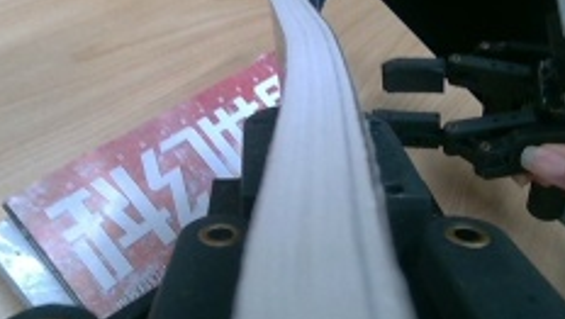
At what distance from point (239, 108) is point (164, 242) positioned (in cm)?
8.9

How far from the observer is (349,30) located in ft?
1.36

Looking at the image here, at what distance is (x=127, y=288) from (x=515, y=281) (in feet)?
0.57

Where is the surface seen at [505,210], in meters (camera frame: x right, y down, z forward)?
(0.165, 0.037, 0.402)

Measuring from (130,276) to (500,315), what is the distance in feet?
0.58

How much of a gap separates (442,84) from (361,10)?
126 mm

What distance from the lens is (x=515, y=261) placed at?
6.8cm

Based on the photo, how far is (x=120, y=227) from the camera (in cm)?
21.8

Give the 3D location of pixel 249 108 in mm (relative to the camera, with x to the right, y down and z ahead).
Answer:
(-18, -28, 287)

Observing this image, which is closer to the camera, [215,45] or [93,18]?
[93,18]

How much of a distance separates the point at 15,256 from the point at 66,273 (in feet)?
0.07

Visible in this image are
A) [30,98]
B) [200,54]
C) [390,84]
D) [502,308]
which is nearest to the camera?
[502,308]

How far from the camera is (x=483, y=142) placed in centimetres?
29.3

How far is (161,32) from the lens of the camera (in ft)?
1.03

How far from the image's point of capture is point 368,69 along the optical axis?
0.40 metres

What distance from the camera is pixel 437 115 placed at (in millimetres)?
306

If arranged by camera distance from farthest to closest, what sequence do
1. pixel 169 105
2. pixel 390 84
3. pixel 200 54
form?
pixel 390 84 → pixel 200 54 → pixel 169 105

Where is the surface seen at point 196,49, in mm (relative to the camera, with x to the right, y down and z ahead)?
(-53, -68, 320)

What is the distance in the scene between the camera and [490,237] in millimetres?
73

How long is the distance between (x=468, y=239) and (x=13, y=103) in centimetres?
23.3

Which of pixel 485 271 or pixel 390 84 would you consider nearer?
pixel 485 271

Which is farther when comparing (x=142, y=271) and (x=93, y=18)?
(x=93, y=18)

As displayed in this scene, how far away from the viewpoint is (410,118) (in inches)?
12.13
